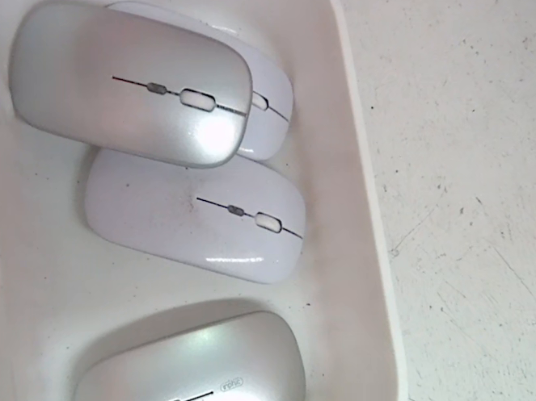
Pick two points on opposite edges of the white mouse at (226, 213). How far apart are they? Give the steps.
Real size ~ 11.0 cm
Endpoints: (87, 177), (305, 234)
Size in pixels = sqrt((305 - 87)**2 + (234 - 177)**2) = 225 px
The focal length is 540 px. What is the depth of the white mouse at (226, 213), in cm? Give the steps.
Depth = focal length * real size / size in pixels = 540 * 11.0 / 225 = 26.4 cm
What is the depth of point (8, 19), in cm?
23.9
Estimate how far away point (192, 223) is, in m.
0.26
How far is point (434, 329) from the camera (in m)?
0.32
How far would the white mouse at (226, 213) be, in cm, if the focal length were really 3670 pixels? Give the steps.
Depth = focal length * real size / size in pixels = 3670 * 11.0 / 225 = 179.4 cm
